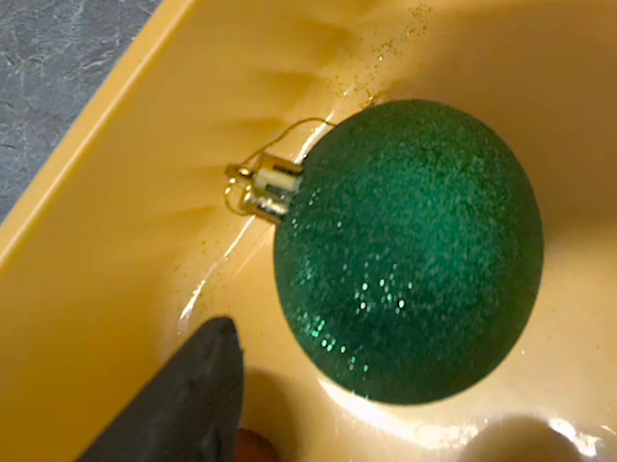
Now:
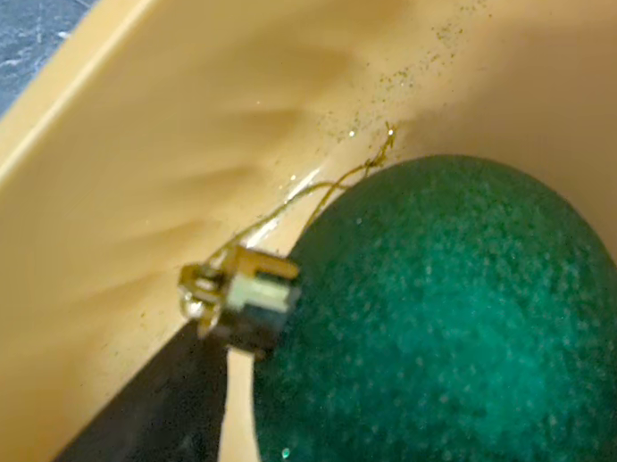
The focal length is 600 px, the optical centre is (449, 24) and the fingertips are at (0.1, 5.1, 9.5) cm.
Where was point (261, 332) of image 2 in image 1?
[278, 203]
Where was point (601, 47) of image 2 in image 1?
[531, 12]
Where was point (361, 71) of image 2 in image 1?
[357, 44]
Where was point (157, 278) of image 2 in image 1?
[213, 211]
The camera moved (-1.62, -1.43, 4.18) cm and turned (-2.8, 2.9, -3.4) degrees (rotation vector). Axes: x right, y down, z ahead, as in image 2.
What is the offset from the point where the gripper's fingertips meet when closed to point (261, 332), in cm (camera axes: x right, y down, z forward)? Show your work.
Match in image 1: (278, 203)
Lens distortion: small
With the camera's turn undone = (278, 203) rotated by (2.8, -2.9, 3.4) degrees = (238, 163)
Parallax in y = 163 − 332 = -169 px
Pixels from centre = 163 − 24 = 139 px
Depth = (focal length × move down − pixels from centre × move ahead) ÷ parallax = (600 × (-1.43) − 139 × 4.18) ÷ (-169) = (-858 − 581.02) ÷ (-169) = -1439.02 ÷ (-169) = 8.5 cm
Right of the camera ≈ -2.7 cm
Down from the camera ≈ 4.1 cm
Offset = (right, down, depth) − fingertips = (-2.7, 4.1, 8.5) − (0.1, 5.1, 9.5) = (-2.8, -1.0, -1.0) cm
Between the fingers? maybe
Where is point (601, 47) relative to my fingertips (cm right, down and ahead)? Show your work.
Match in image 1: (531, 12)
Lens distortion: small
With the camera's turn undone = (531, 12) rotated by (2.8, -2.9, 3.4) degrees = (502, -13)
Parallax in x = 502 − 601 = -99 px
Pixels from centre = 502 − 449 = 53 px
Depth = (focal length × move right − pixels from centre × move ahead) ÷ parallax = (600 × (-1.62) − 53 × 4.18) ÷ (-99) = (-972 − 221.54) ÷ (-99) = -1193.54 ÷ (-99) = 12.1 cm
Right of the camera = (x − centre x) × depth ÷ focal length = (601 − 449) × 12.1 ÷ 600 = 3.1 cm
Down from the camera = (y − centre y) × depth ÷ focal length = (47 − 24) × 12.1 ÷ 600 = 0.5 cm
Offset = (right, down, depth) − fingertips = (3.1, 0.5, 12.1) − (0.1, 5.1, 9.5) = (3.0, -4.6, 2.6) cm
Between the fingers? no
